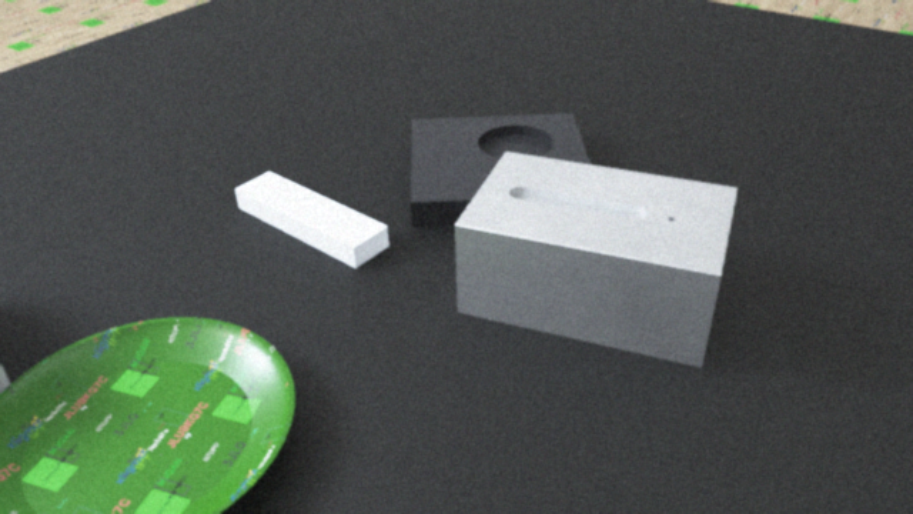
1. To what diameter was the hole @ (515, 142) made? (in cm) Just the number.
5
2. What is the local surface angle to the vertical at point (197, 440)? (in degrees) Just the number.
90
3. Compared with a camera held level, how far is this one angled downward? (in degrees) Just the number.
36
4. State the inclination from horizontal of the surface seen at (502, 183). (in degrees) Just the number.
1
